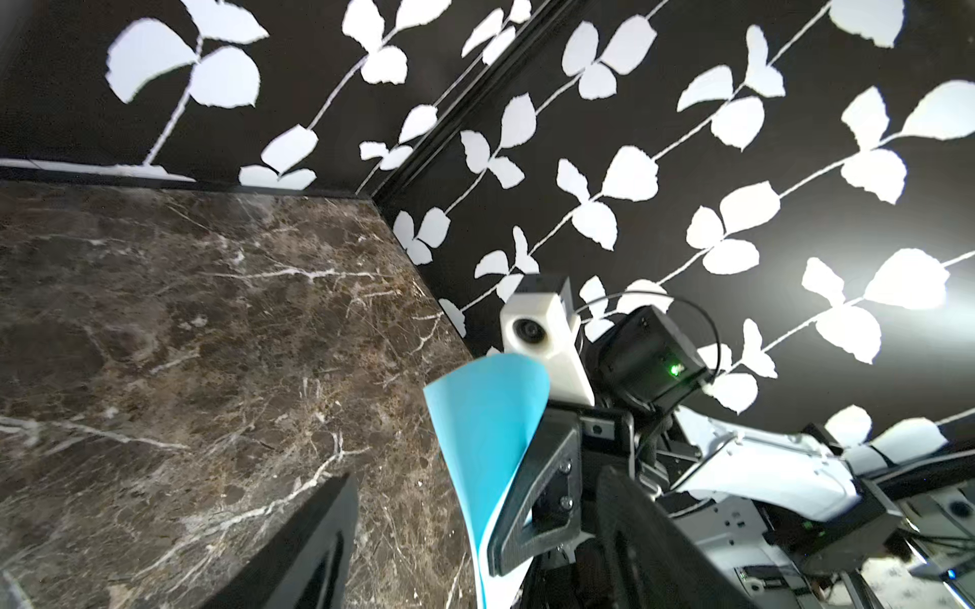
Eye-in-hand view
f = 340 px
**Question:** What's the distance to the small blue paper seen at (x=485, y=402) from the camera position?
a) 348 mm b) 163 mm
**Answer:** b

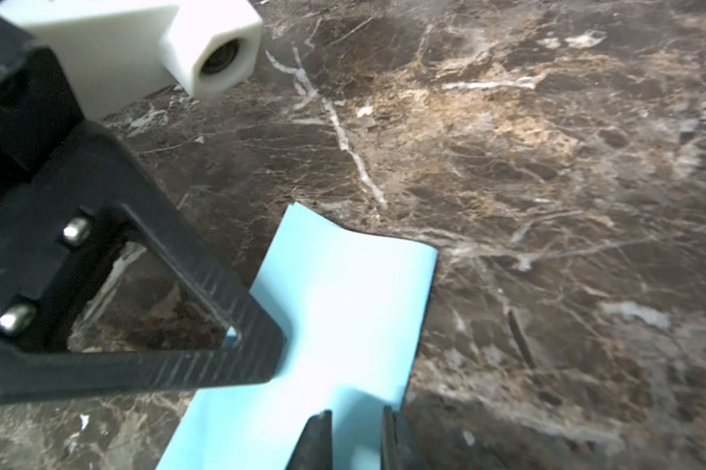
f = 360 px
**Question:** What's the distance to the light blue sheet seen at (x=341, y=286) from the camera position?
a) 360 mm b) 598 mm c) 130 mm d) 217 mm
**Answer:** c

